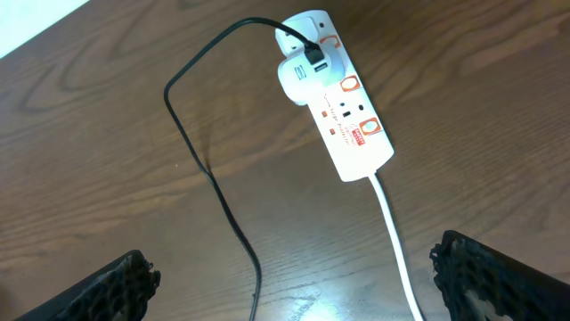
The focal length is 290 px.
1. How far would my fingertips travel in a straight line to get to the white adapter near (321, 85)?
About 23.7 centimetres from the white adapter near (321, 85).
